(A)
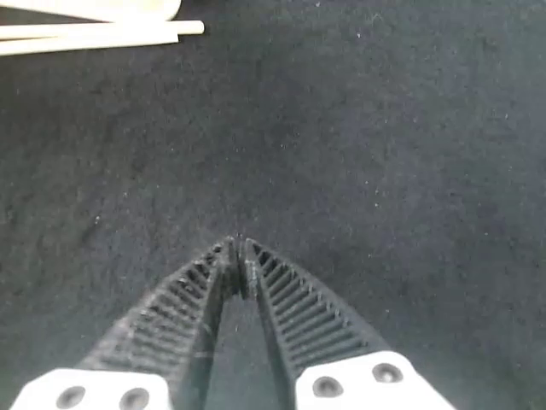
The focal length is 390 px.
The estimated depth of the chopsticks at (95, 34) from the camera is 19.9 cm.
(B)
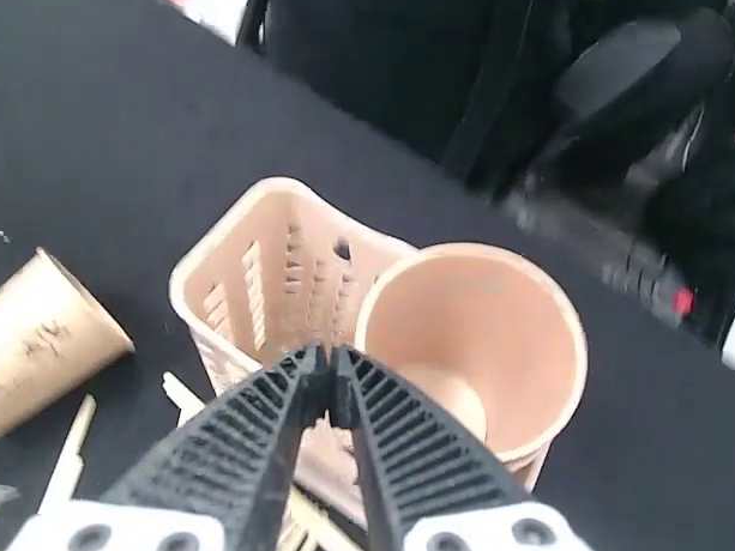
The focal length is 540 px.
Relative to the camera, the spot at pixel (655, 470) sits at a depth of 35.4 cm.
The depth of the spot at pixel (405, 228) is 41.5 cm.
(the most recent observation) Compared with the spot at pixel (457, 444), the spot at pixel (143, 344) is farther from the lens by 25.4 cm.
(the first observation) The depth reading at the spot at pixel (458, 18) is 22.5 cm.
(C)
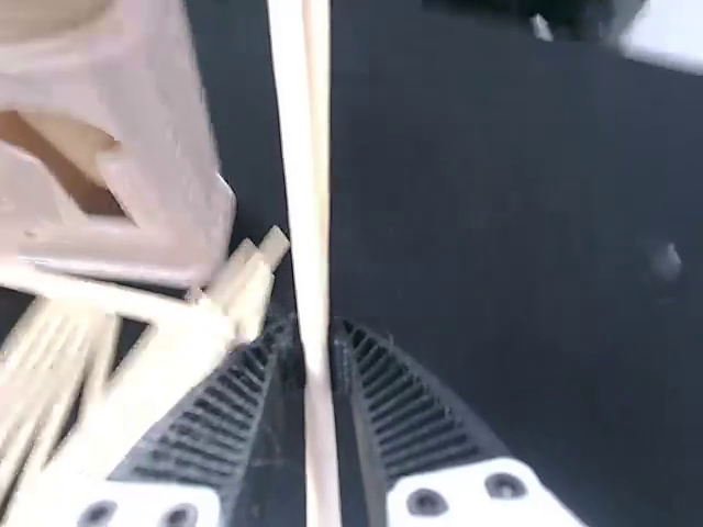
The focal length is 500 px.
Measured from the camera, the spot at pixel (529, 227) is 30.7 cm away.
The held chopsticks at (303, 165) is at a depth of 11.9 cm.
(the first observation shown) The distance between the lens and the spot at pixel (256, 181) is 18.6 cm.
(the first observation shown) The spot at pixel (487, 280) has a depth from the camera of 18.1 cm.
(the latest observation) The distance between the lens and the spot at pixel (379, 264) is 28.8 cm.
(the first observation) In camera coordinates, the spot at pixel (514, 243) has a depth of 18.8 cm.
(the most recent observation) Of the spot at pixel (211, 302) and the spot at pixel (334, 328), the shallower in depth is the spot at pixel (334, 328).
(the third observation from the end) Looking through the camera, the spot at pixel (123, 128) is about 18.8 cm away.
